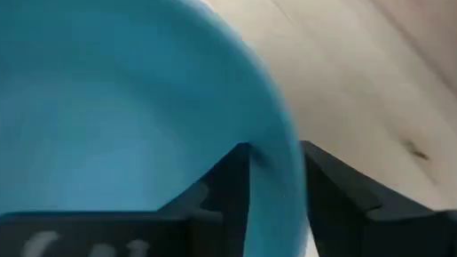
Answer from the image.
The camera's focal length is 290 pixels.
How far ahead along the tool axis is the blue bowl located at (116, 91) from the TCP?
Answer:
It's 0.028 m.
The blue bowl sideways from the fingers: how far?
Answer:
My estimate is 0.069 m left.
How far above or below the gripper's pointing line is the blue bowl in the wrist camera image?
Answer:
Offset is 0.016 m up.
